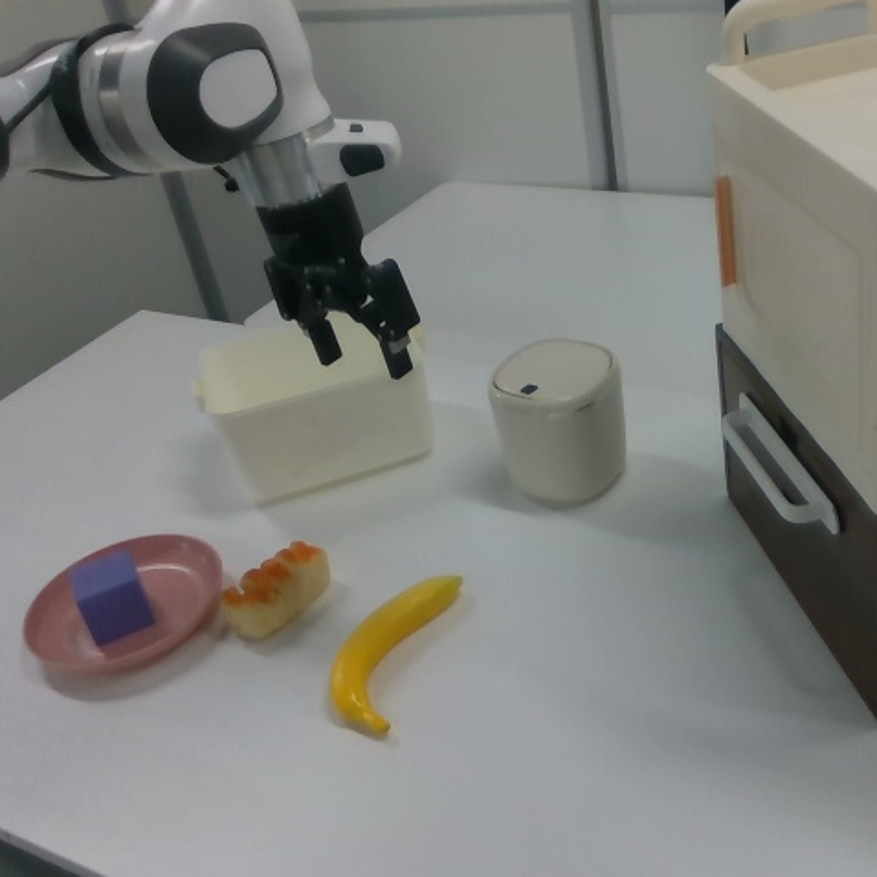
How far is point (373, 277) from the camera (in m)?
0.878
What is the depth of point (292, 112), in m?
0.827
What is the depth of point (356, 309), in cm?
91.1
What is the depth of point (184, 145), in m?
0.742
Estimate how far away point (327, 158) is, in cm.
84.7
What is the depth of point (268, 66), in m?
0.780
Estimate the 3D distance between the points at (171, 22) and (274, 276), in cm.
25.8
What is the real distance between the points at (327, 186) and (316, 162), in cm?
3.3
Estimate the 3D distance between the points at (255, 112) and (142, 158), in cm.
8.3
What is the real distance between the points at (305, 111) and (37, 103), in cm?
18.1
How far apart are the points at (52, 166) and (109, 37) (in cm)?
9.9
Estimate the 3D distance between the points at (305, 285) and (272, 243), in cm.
4.9
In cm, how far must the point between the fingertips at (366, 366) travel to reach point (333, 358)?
4.3
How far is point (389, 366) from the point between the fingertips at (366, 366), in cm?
5.0
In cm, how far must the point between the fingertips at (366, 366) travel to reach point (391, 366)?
5.3
